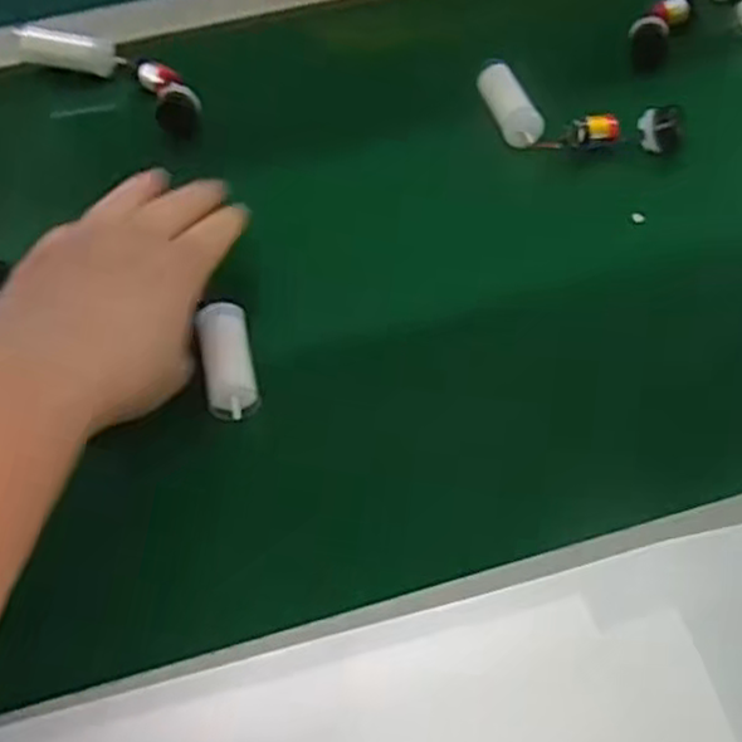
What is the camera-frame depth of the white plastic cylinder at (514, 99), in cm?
46.6
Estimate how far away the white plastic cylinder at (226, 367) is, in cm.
37.5
